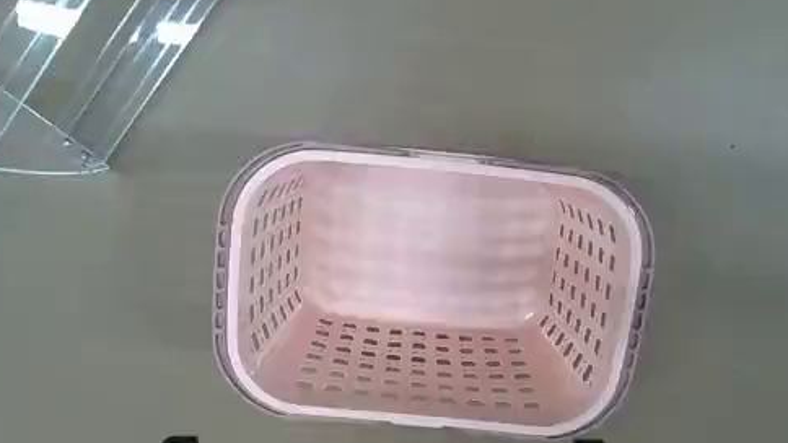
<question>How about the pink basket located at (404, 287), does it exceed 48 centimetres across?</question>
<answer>no</answer>
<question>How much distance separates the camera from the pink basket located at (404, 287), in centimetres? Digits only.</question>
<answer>61.2</answer>
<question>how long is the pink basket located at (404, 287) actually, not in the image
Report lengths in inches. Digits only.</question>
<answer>11.7</answer>
